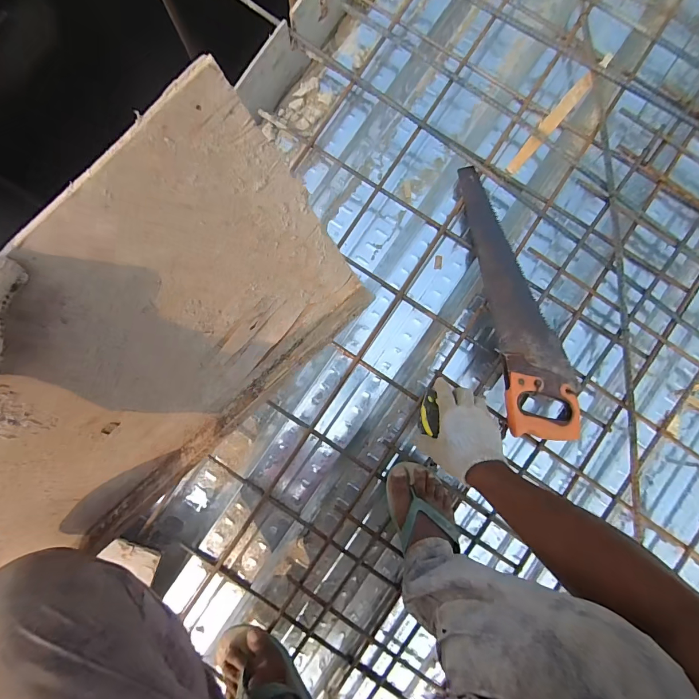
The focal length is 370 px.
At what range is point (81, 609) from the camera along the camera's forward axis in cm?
37.6

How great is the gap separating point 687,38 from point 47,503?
4.743 feet

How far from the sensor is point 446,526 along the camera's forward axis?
23.47 inches

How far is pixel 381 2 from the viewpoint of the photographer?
75.9 centimetres

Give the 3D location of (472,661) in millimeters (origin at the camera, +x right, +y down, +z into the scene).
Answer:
(91, 230, 272)

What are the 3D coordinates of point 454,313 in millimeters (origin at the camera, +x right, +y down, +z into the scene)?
(210, -73, 738)

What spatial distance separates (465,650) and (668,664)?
0.132m

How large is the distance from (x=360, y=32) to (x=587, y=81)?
1.514 ft

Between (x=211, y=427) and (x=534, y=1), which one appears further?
(x=534, y=1)

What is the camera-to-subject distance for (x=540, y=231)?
2.598 ft

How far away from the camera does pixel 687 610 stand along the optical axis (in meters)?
0.266

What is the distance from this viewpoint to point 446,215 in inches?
27.87

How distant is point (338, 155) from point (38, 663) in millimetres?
828

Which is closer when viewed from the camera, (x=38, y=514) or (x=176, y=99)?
(x=176, y=99)

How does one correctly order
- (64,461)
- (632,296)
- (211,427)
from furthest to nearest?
(632,296) → (211,427) → (64,461)

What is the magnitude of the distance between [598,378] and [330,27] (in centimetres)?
90.8

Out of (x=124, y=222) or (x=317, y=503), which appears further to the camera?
(x=317, y=503)

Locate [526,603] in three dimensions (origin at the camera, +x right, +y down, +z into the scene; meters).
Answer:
(0.135, 0.194, 0.282)

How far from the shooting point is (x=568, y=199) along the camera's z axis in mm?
799

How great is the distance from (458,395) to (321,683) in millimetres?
579

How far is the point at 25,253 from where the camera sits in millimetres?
259

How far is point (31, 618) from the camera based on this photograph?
1.155 feet

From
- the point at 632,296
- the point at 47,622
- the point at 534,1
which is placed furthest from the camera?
the point at 534,1
